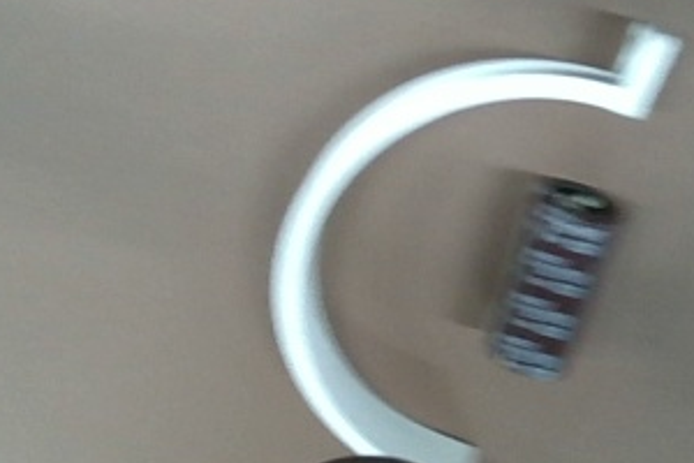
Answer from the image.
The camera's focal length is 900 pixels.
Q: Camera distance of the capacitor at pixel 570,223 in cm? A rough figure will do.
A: around 28cm
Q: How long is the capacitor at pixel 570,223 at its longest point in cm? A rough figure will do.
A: around 7cm
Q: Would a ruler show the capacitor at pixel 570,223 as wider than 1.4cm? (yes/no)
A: yes
